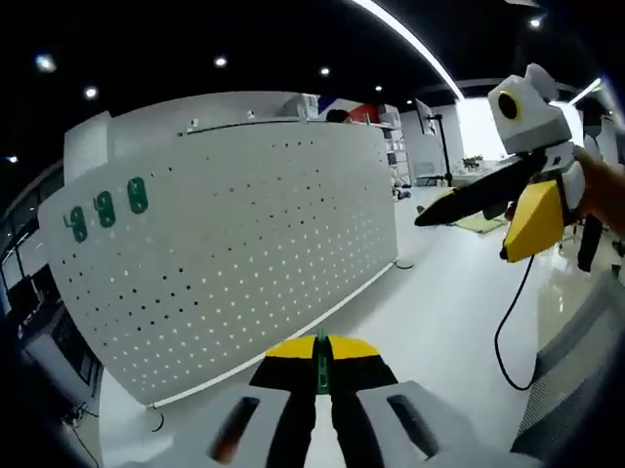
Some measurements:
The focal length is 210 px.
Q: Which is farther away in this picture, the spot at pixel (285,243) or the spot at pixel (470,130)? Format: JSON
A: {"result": "spot at pixel (470,130)"}
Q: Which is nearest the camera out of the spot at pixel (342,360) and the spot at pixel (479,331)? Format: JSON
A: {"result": "spot at pixel (342,360)"}
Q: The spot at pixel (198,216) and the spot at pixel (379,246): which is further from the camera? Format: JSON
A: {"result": "spot at pixel (379,246)"}
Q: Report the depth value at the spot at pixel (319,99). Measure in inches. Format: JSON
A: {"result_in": 127.8}
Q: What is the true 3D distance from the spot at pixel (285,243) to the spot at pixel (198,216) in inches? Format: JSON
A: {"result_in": 5.6}
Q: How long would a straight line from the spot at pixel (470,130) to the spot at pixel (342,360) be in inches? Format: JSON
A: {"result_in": 229.3}
